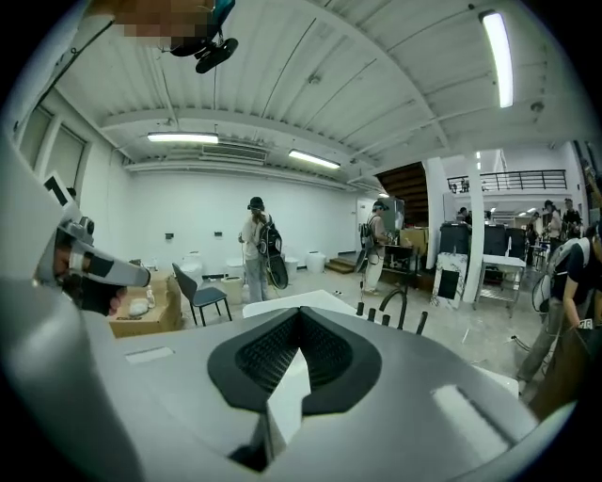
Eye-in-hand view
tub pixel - x=316, y=262
